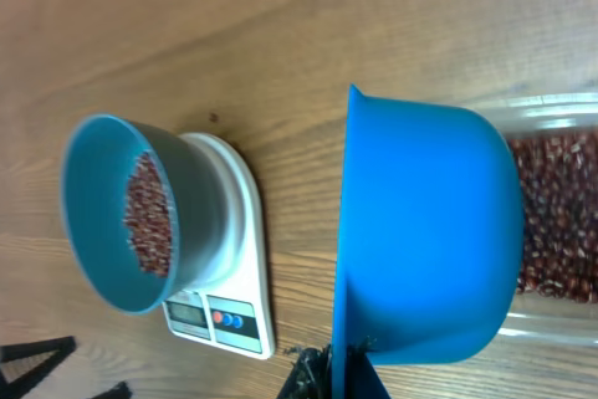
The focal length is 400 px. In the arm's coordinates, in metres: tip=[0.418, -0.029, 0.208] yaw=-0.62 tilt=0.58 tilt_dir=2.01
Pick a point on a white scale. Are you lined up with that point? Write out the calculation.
White scale: at (218, 311)
Where the gripper would land: (497, 232)
Gap right in the image ≈ -0.261 m
Gap up in the image ≈ -0.105 m
Image right, in the arm's axes = (cos(yaw), sin(yaw)) = (cos(-0.62), sin(-0.62)) = (0.814, -0.581)
Image up, in the arm's axes = (-sin(yaw), cos(yaw)) = (0.581, 0.814)
Move = gap right * image right + gap up * image up = -0.261 * (0.814, -0.581) + (-0.105) * (0.581, 0.814) = (-0.273, 0.066) m
Goal = tip + move = (0.418, -0.029) + (-0.273, 0.066) = (0.145, 0.037) m
Length of the move = sqrt((-0.273)^2 + 0.066^2) = 0.281 m
Lined up (within 0.02 m)? 0.281 >= 0.02, so no
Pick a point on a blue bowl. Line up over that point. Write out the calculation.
Blue bowl: at (111, 141)
Where the gripper would land: (497, 232)
Gap right in the image ≈ -0.324 m
Gap up in the image ≈ 0.063 m
Image right, in the arm's axes = (cos(yaw), sin(yaw)) = (cos(-0.62), sin(-0.62)) = (0.814, -0.581)
Image up, in the arm's axes = (-sin(yaw), cos(yaw)) = (0.581, 0.814)
Move = gap right * image right + gap up * image up = -0.324 * (0.814, -0.581) + 0.063 * (0.581, 0.814) = (-0.227, 0.240) m
Goal = tip + move = (0.418, -0.029) + (-0.227, 0.240) = (0.191, 0.211) m
Length of the move = sqrt((-0.227)^2 + 0.240^2) = 0.330 m
Already lined up (within 0.02 m)? 0.330 >= 0.02, so no
